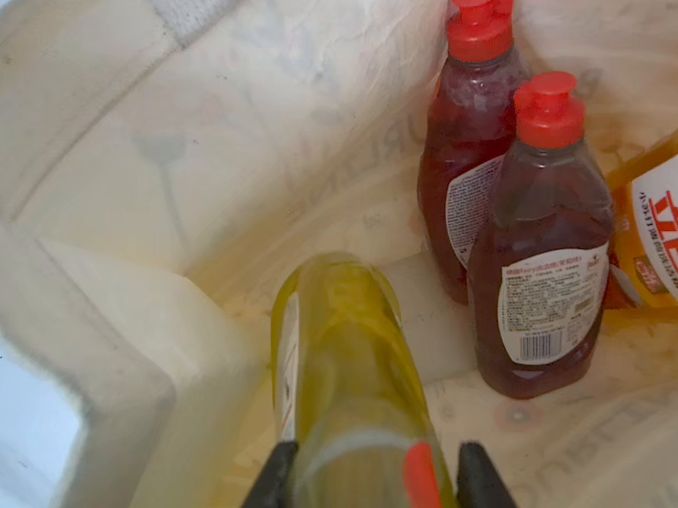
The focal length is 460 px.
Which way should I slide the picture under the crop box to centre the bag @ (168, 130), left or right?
right
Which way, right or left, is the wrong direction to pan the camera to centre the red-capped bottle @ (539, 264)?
left
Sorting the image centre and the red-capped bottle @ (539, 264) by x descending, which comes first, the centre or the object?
the object
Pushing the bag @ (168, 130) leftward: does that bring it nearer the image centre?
no
